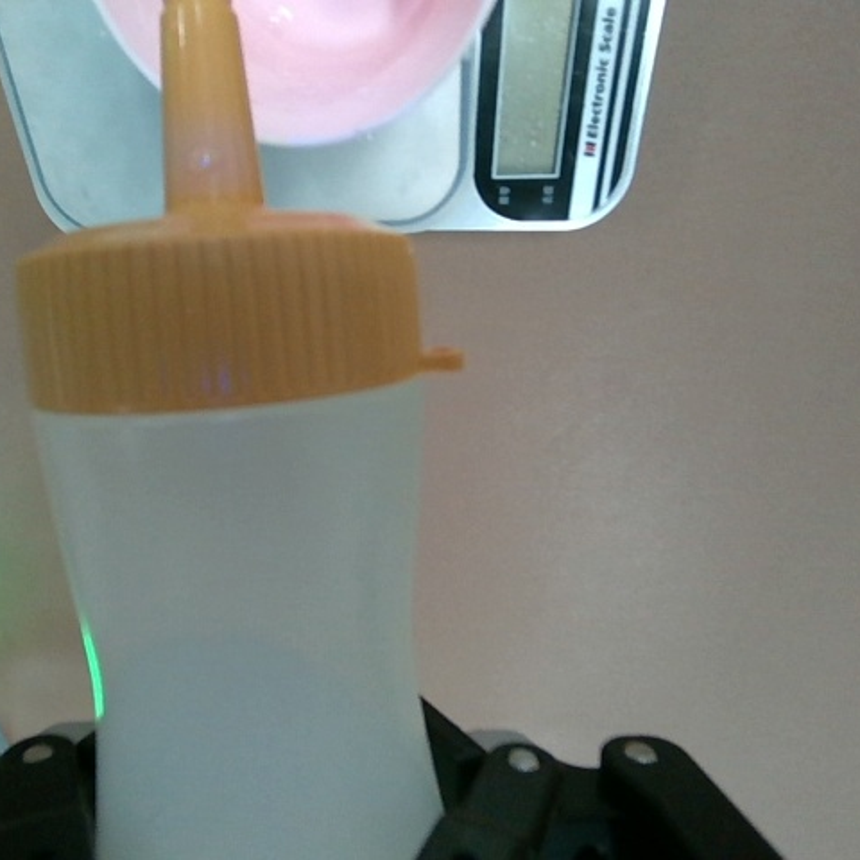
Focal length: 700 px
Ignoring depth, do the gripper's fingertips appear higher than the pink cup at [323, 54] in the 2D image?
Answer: No.
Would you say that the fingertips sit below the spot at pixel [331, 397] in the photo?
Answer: Yes.
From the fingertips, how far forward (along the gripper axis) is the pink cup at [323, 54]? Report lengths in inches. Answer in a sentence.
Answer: The approach-axis offset between the TCP and the pink cup at [323, 54] is 2.1 in.
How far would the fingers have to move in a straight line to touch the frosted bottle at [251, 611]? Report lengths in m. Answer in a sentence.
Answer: From the fingertips, the distance to the frosted bottle at [251, 611] comes to 0.073 m.
